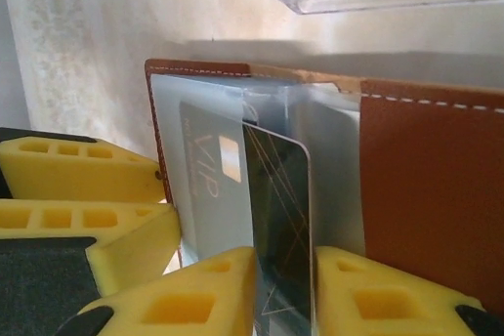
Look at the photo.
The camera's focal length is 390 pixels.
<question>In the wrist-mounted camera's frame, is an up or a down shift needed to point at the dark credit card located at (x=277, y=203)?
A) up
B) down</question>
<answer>A</answer>
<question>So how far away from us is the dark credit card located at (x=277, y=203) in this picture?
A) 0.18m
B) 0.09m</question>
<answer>B</answer>
